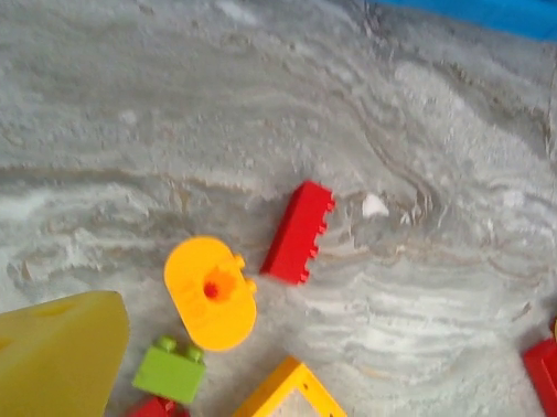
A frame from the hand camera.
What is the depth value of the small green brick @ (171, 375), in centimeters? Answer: about 21.9 centimetres
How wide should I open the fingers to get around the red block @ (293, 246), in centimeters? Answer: about 2.3 centimetres
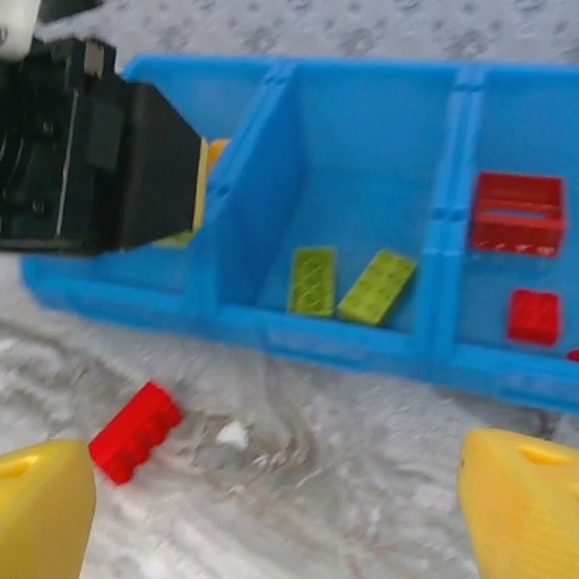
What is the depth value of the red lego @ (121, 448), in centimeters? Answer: about 36.9 centimetres
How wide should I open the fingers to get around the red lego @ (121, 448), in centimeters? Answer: about 3.1 centimetres
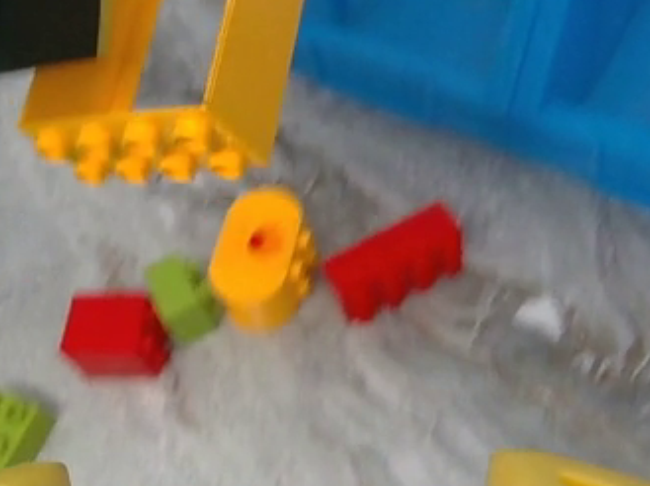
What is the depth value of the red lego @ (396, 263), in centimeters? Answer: about 34.0 centimetres
